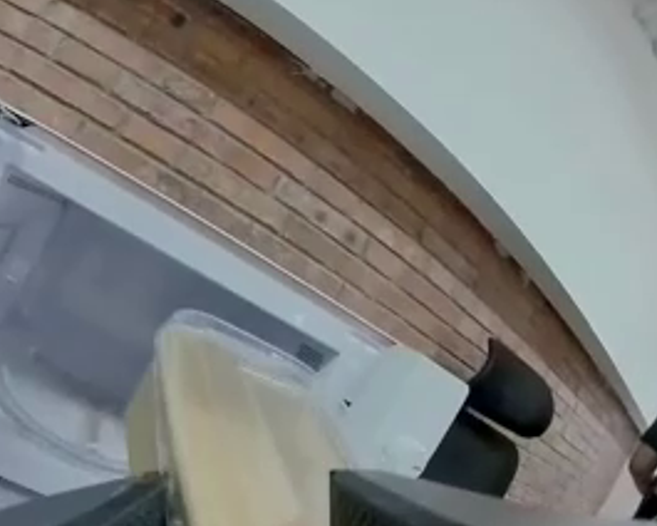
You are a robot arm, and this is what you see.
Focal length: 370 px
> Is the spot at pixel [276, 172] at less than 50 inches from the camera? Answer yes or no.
yes
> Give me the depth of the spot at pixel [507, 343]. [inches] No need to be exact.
about 44 inches
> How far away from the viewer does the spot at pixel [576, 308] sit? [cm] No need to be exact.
about 108 centimetres
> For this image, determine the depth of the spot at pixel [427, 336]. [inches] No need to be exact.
about 38 inches
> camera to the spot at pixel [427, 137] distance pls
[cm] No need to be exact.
about 76 centimetres
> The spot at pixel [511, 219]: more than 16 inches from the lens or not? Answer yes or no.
yes
